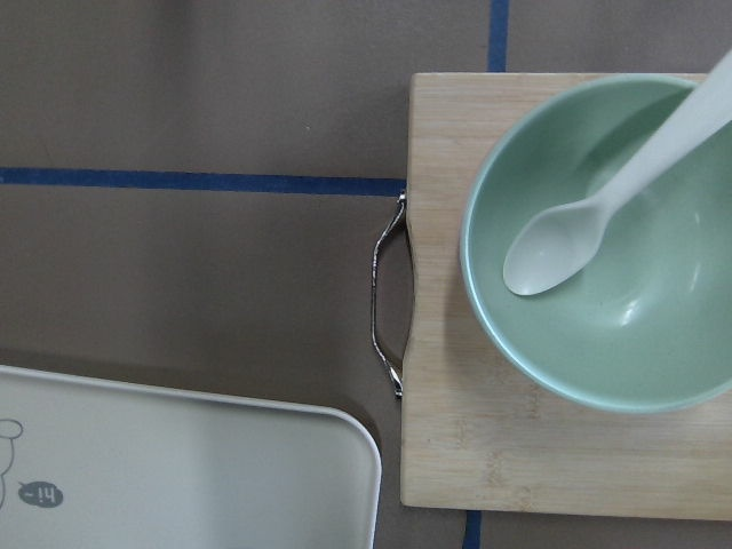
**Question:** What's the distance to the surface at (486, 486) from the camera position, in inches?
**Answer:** The depth is 11.5 inches.

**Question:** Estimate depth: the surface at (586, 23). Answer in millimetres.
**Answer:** Around 292 millimetres.

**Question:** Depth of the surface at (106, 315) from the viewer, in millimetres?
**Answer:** Close to 317 millimetres.

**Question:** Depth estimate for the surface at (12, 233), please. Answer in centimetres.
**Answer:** That's 31.7 centimetres.

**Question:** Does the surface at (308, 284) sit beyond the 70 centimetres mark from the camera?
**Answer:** No

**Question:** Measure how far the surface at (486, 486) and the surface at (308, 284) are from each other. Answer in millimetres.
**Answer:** Estimated: 151 millimetres.

